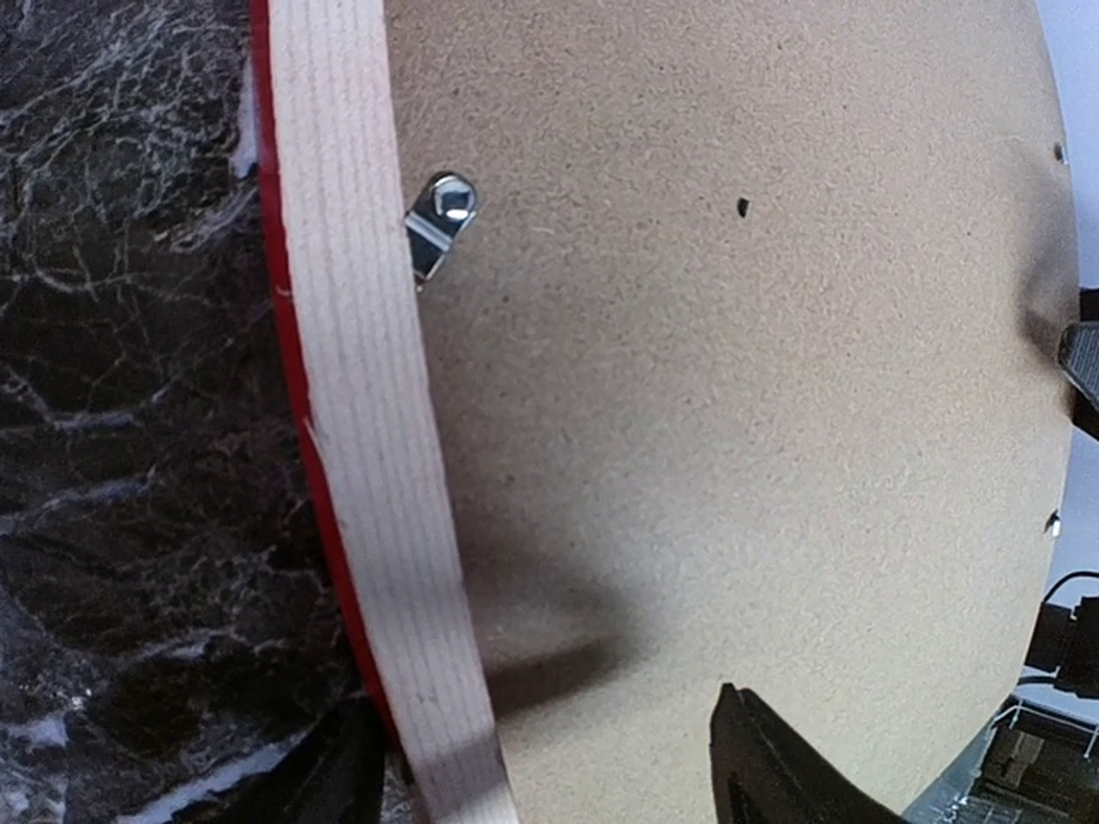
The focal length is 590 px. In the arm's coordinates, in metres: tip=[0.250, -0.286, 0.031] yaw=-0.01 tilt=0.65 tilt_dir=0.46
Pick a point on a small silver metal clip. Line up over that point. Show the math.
Small silver metal clip: at (443, 206)
Spot straight below the gripper: (521, 703)
Offset right in the picture ≈ -0.012 m
Offset up in the picture ≈ 0.085 m
Picture right, in the arm's axes = (cos(yaw), sin(yaw)) = (cos(-0.01), sin(-0.01)) = (1.000, -0.010)
Picture up, in the arm's axes = (-sin(yaw), cos(yaw)) = (0.010, 1.000)
Move = offset right × picture right + offset up × picture up = -0.012 × (1.000, -0.010) + 0.085 × (0.010, 1.000) = (-0.011, 0.085) m
New position = tip + move = (0.250, -0.286) + (-0.011, 0.085) = (0.239, -0.201) m
Distance to move = √((-0.011)² + 0.085²) = 0.086 m
Lined up before the move (within 0.02 m)? 0.086 ≥ 0.02, so no
